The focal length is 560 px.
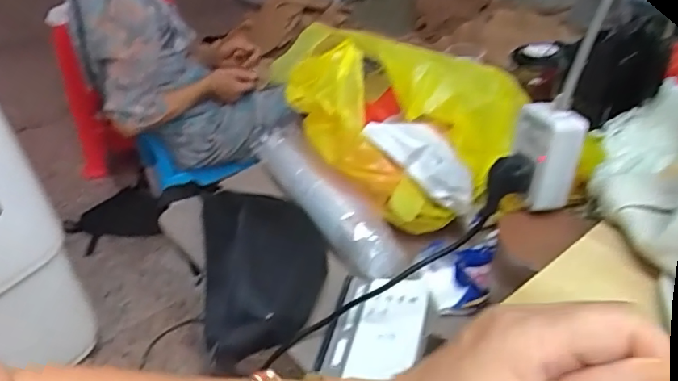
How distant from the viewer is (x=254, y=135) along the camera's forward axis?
50.28 inches

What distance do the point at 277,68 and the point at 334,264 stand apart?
0.901ft

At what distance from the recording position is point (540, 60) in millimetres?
806

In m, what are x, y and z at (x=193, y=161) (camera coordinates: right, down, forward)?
(-0.341, -0.067, 1.304)

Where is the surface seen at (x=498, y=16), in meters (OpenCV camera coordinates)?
(0.451, -0.493, 1.577)

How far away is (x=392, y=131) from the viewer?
636 mm

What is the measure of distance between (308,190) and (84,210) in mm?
1116

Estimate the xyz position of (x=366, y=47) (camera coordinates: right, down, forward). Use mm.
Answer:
(34, -179, 694)

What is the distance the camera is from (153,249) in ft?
4.831

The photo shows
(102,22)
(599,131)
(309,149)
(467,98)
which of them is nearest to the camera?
(599,131)

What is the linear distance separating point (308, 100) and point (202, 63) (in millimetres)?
749

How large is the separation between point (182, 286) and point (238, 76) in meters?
0.563

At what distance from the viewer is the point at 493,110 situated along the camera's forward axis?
0.654 meters

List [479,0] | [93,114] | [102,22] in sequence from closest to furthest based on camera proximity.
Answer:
[102,22] → [93,114] → [479,0]

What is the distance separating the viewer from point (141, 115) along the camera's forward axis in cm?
111.2

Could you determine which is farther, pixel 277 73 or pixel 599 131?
pixel 277 73

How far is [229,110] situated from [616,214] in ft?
3.325

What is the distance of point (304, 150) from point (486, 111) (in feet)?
0.778

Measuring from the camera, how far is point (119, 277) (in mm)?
1483

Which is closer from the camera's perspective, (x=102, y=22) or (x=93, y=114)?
(x=102, y=22)

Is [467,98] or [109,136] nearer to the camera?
[467,98]

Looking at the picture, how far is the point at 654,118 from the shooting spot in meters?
0.569

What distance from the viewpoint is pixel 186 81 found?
1285 millimetres
